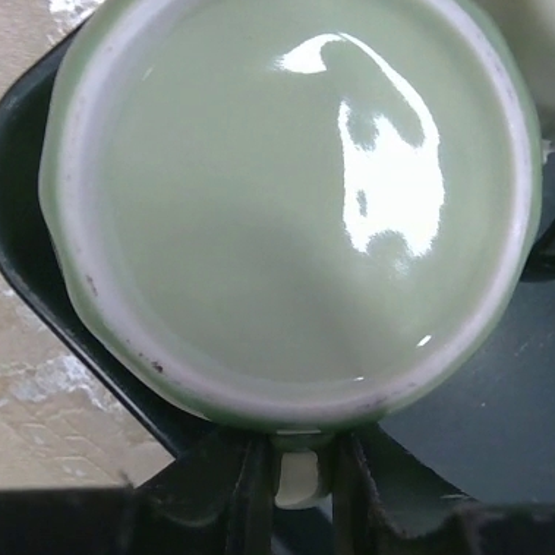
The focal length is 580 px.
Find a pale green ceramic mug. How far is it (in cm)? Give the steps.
Pixel: (292, 163)
Edge pixels: (41, 199), (539, 199)
Span in the image = 539 - 41 = 498 px
Physical span ≈ 8.0 cm
Distance from the camera = focal length × physical span / span in the image = 580 × 8.0 / 498 = 9.3 cm
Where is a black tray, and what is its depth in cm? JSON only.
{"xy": [549, 418], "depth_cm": 19.9}
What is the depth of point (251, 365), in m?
0.095
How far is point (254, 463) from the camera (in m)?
0.091
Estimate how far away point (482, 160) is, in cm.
9.3
